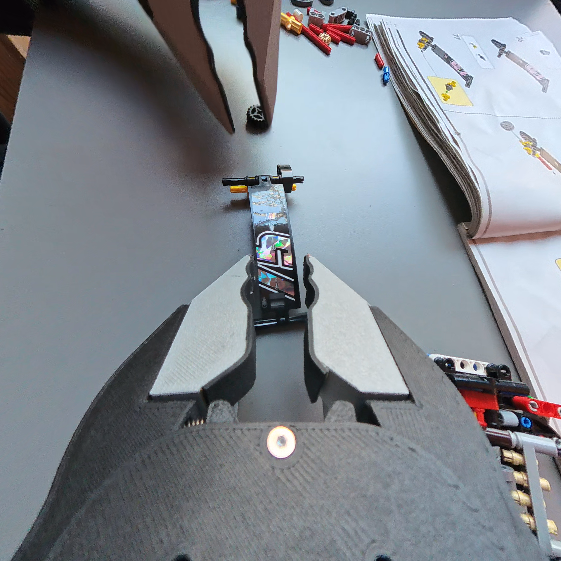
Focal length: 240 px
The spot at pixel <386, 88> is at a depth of 225 millimetres.
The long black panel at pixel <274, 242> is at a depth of 146 millimetres.
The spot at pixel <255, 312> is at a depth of 149 millimetres.
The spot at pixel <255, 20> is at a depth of 128 millimetres.
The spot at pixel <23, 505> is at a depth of 113 millimetres.
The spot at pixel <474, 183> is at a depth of 169 millimetres.
